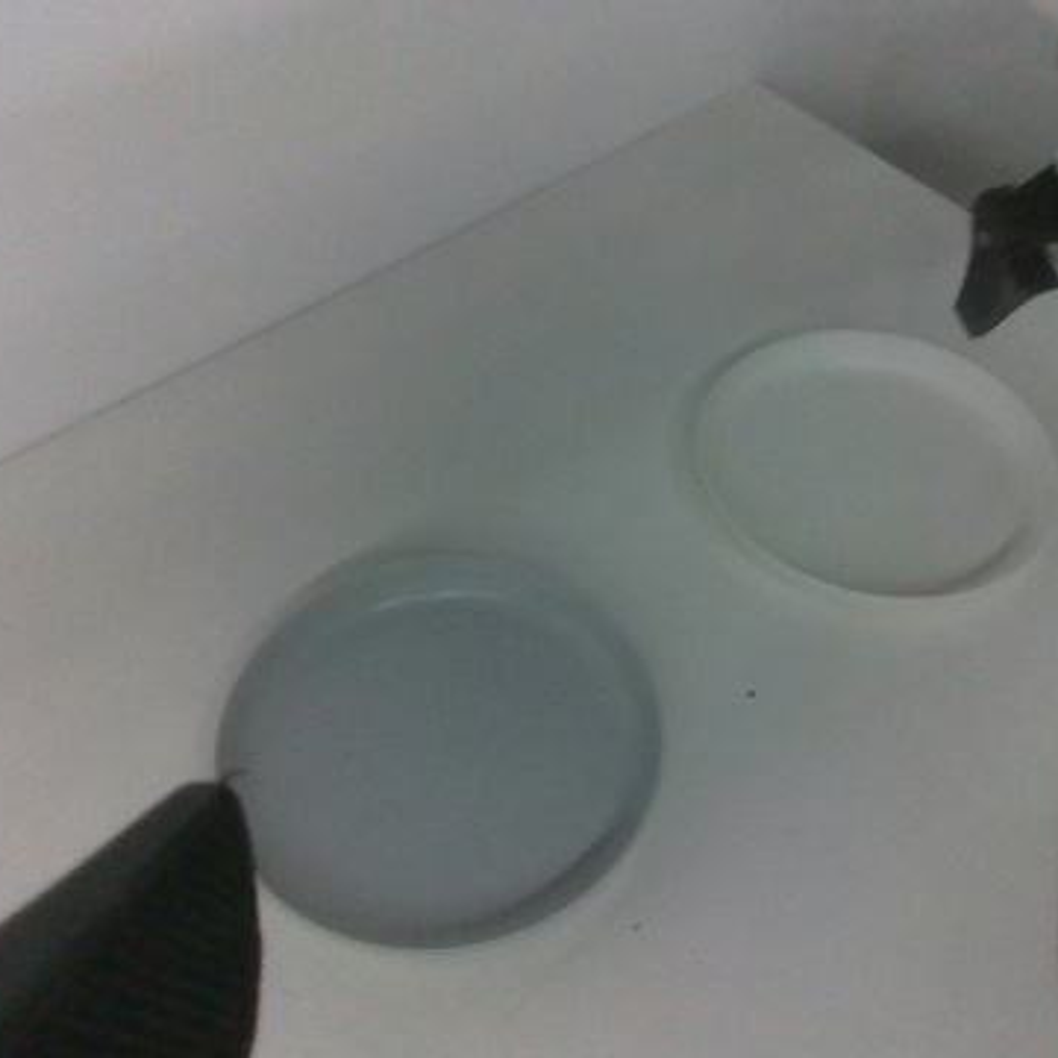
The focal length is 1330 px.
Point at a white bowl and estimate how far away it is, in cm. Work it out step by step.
Location: (877, 465)
Opposite edges: (692, 420), (1055, 506)
Span in pixels = √((1055 − 692)² + (506 − 420)²) = 373 px
True span ≈ 18.8 cm
Distance = focal length × true span ÷ span in pixels = 1330 × 18.8 ÷ 373 = 67.0 cm
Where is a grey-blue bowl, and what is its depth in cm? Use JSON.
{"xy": [445, 745], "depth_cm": 59.9}
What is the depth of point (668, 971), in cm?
52.9
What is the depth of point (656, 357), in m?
0.759
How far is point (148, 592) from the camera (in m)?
0.652
